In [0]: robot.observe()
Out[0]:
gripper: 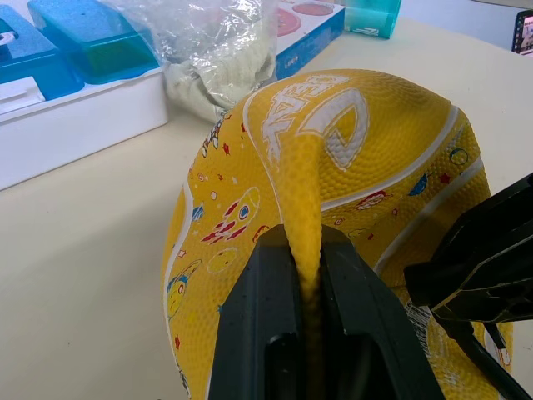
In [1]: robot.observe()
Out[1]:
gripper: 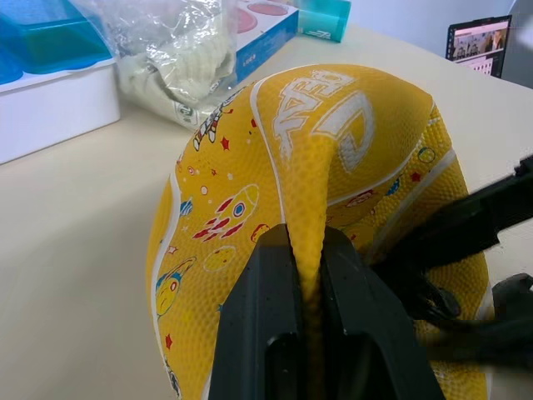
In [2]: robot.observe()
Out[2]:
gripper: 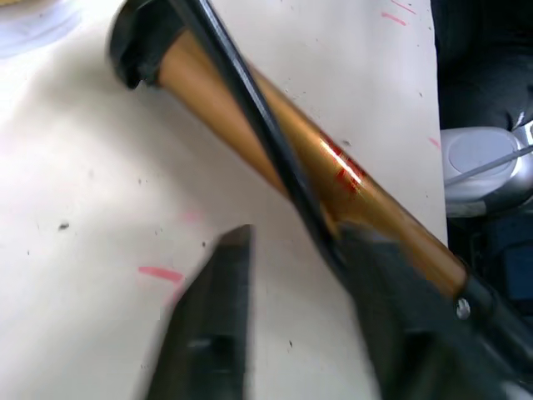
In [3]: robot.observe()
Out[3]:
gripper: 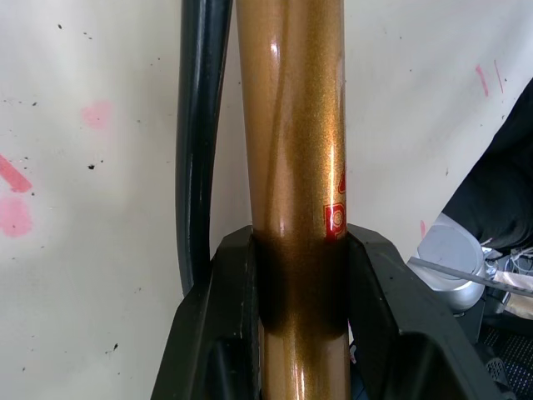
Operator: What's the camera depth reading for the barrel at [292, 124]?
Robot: 0.076 m
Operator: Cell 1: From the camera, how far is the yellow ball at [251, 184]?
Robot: 0.125 m
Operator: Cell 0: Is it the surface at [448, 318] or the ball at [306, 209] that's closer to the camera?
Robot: the ball at [306, 209]
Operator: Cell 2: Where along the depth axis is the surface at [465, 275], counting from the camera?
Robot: 0.115 m
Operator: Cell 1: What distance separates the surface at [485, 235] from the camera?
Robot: 0.146 m
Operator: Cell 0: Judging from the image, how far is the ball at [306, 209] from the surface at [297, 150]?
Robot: 0.015 m
